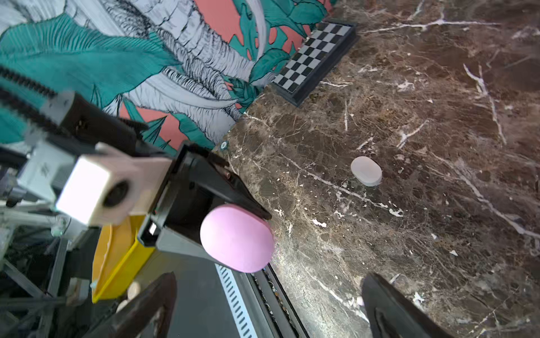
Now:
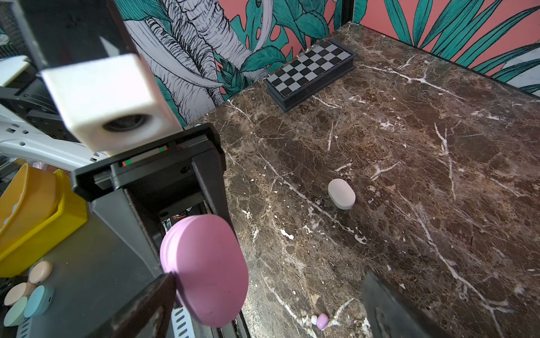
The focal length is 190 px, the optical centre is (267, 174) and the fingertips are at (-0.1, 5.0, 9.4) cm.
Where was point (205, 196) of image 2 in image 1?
[220, 196]
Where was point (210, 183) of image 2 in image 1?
[218, 185]
